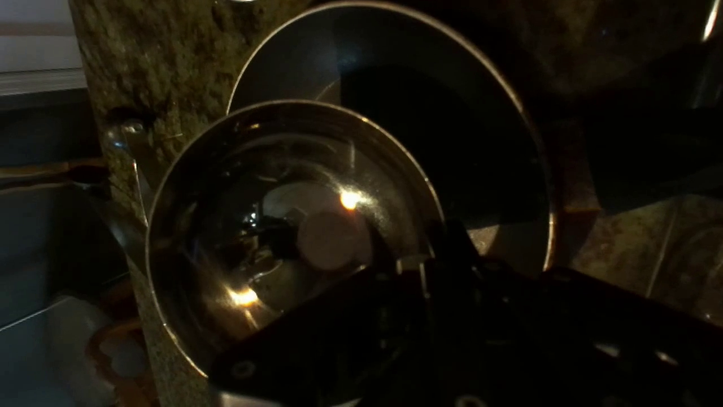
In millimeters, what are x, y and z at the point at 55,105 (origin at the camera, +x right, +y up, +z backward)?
(-1030, 328, -1381)

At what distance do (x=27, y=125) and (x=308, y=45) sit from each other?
154.4 cm

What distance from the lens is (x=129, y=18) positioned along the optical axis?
0.345m

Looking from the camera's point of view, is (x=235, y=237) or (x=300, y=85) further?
(x=300, y=85)

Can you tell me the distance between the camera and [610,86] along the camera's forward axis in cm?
18.5

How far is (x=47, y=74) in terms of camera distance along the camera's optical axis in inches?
51.51

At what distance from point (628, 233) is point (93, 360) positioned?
149.3 cm

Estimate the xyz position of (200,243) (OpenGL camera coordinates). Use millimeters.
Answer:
(-78, -19, -199)

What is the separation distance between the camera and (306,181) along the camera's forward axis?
20.6 centimetres

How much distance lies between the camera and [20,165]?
4.582 ft

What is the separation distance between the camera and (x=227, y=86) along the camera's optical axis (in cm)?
30.7

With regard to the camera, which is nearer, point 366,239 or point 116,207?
point 366,239

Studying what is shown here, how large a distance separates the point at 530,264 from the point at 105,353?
4.767ft

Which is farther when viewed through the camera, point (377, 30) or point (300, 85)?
point (300, 85)

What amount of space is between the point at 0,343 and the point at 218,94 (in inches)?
78.70

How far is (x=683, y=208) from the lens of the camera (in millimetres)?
182

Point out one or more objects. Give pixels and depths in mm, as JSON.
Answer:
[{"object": "frying pan", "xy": [428, 125], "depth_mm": 235}, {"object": "steel bowl", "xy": [283, 220], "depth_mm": 210}]

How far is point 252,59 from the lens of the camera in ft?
0.839
